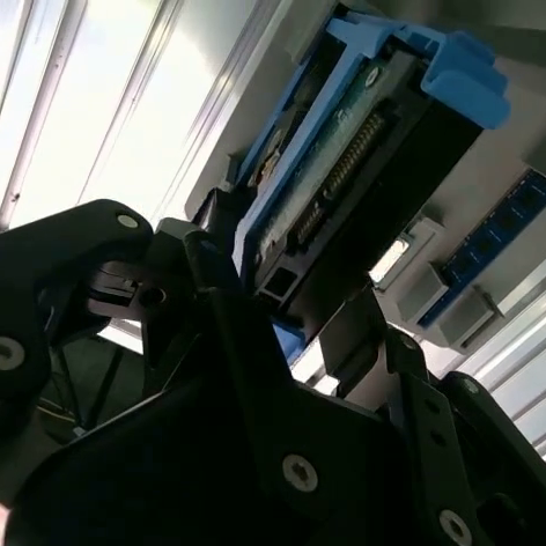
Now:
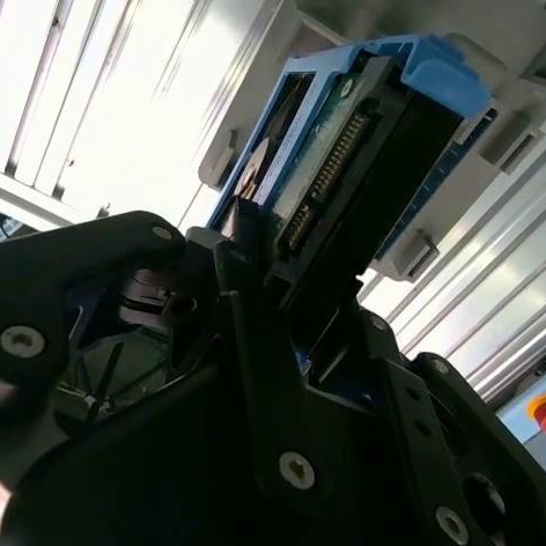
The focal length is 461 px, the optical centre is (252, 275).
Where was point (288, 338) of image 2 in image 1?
on the gripper
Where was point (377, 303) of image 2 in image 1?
hidden
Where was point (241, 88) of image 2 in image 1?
[241, 98]
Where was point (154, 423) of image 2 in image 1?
on the gripper
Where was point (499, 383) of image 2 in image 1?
out of view
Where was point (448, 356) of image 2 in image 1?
hidden
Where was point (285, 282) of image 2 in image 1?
moved
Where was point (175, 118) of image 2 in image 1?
[151, 138]
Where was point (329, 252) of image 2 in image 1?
moved
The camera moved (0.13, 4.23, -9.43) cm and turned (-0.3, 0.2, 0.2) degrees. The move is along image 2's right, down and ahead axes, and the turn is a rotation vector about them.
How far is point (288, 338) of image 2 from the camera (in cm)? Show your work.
Match in image 1: it moves with the camera, so can't triangulate
Depth by eye ~ 9.3 cm
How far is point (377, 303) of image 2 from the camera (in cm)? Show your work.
Match in image 1: hidden, so can't triangulate
Depth by eye ~ 43.6 cm
